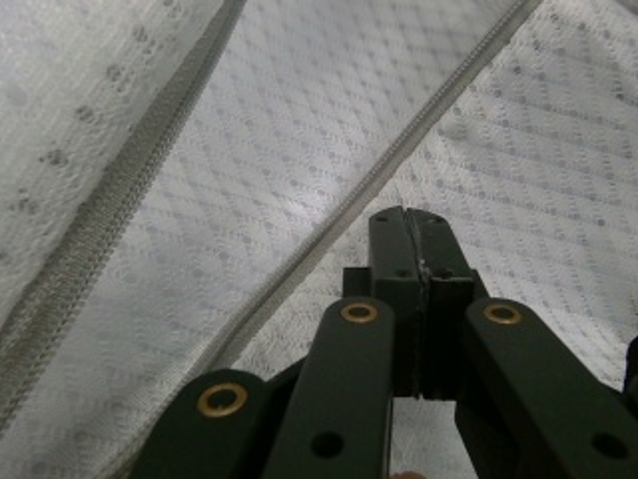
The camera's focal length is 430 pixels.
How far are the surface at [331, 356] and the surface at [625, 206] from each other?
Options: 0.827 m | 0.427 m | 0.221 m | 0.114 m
0.114 m
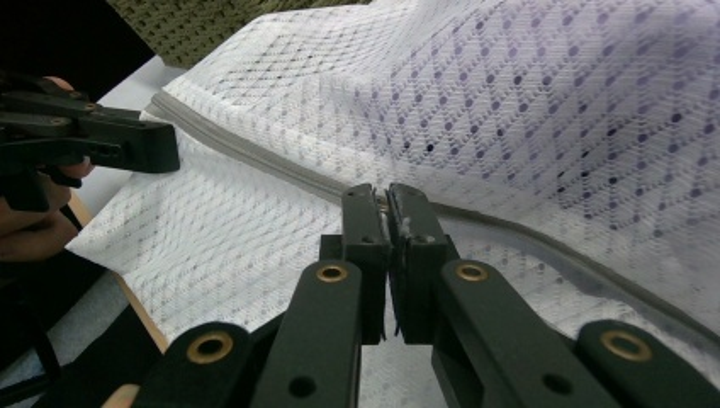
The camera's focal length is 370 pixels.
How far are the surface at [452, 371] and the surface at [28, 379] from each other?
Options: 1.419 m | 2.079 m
1.419 m
